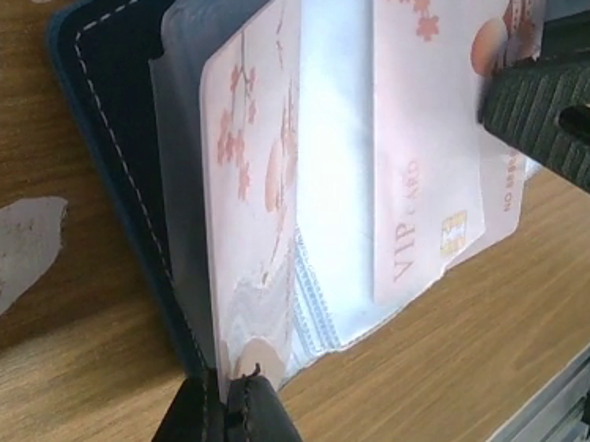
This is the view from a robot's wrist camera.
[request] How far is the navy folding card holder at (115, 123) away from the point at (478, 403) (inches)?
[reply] 8.4 inches
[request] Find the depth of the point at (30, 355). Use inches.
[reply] 4.0 inches
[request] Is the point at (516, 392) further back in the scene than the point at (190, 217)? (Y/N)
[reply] Y
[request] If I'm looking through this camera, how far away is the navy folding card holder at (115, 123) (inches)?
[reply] 3.9 inches
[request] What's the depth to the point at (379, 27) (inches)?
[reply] 4.7 inches
